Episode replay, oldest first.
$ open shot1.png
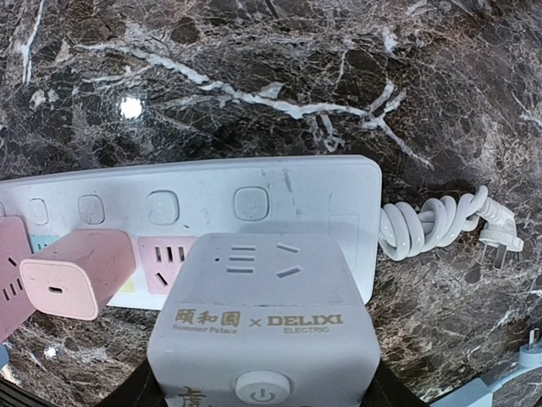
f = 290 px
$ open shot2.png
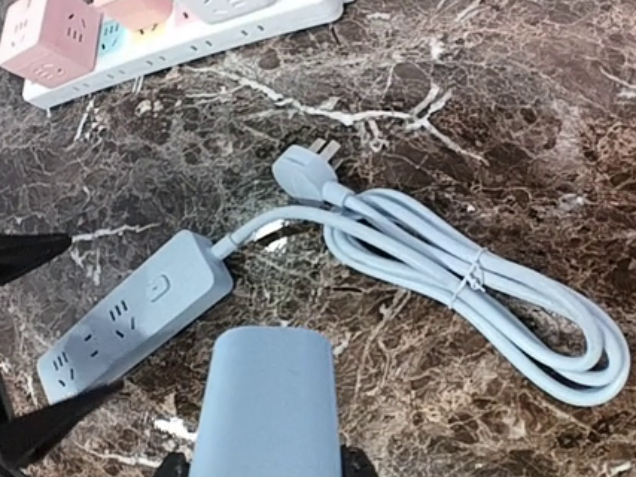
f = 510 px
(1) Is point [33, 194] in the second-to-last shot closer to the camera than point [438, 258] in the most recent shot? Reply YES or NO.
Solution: YES
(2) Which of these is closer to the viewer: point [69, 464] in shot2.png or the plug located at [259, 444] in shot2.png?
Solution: plug located at [259, 444] in shot2.png
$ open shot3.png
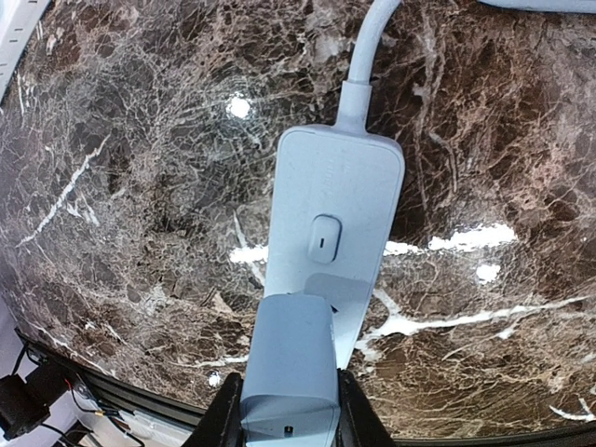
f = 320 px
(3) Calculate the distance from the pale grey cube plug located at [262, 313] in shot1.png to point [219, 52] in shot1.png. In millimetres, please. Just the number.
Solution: 132
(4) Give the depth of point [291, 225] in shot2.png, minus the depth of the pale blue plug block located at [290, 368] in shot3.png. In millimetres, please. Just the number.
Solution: 227
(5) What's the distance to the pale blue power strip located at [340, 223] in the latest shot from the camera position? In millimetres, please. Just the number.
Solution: 110
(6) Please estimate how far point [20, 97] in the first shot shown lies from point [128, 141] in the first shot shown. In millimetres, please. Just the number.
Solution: 101
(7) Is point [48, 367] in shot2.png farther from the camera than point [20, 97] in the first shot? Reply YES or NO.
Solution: YES
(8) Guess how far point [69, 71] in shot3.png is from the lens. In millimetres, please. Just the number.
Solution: 163
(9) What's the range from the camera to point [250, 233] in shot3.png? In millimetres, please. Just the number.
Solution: 159
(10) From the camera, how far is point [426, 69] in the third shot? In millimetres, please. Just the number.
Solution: 103
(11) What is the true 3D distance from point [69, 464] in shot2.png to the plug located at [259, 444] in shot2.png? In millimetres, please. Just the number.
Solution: 351
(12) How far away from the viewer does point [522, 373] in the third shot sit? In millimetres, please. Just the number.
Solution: 133
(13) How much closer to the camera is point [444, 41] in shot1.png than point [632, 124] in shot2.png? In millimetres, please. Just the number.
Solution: 107
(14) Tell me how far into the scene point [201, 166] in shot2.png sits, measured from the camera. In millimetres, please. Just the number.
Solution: 341
